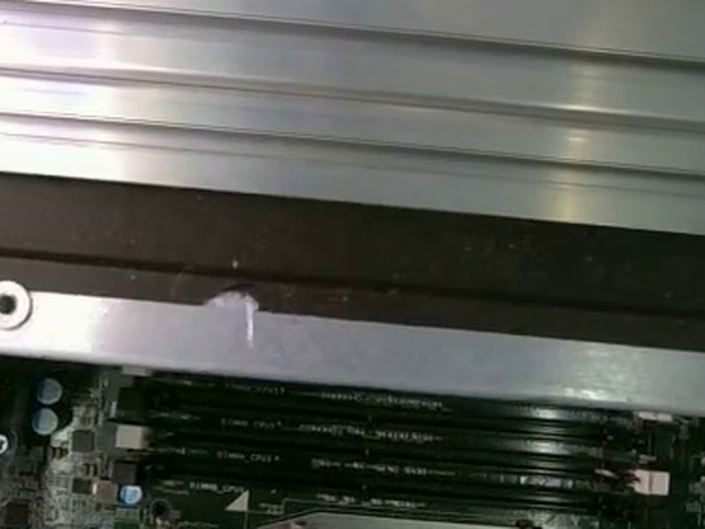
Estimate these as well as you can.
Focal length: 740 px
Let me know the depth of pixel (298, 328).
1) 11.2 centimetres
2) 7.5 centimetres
2) 7.5 centimetres
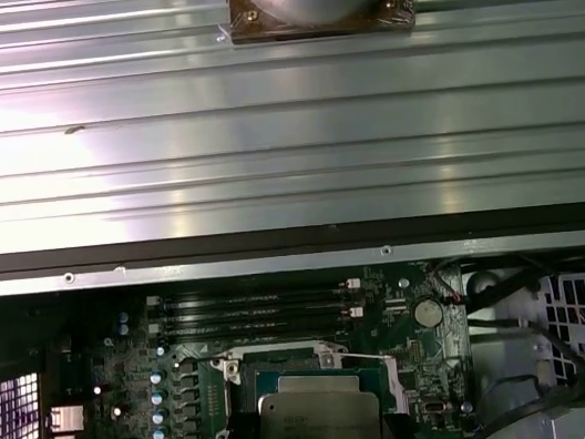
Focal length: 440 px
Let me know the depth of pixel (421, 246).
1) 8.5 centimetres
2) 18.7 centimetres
2) 18.7 centimetres
